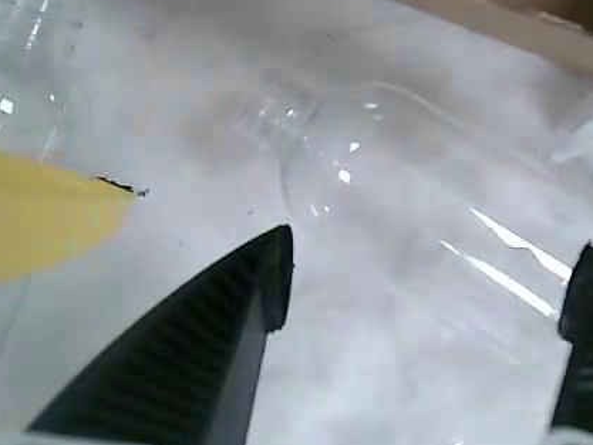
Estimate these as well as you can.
Question: Compute the depth of point (501, 309) in camera coordinates. A rough figure will do.
Answer: approx. 19 cm

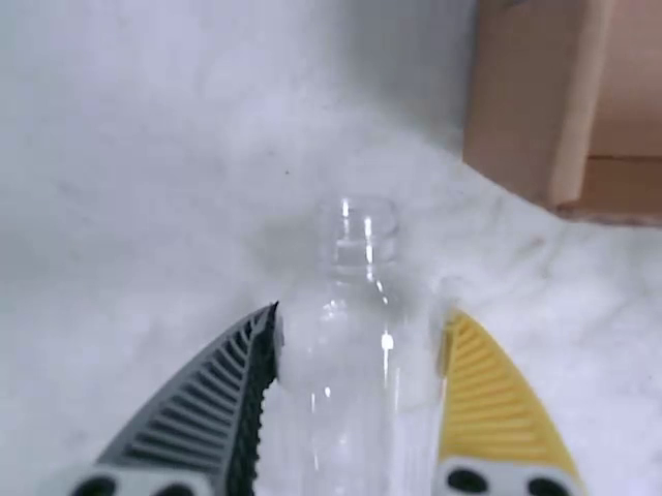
Question: Compute the depth of the uncapped bottle seen at (362, 258) in camera coordinates. A rough figure will do.
Answer: approx. 13 cm

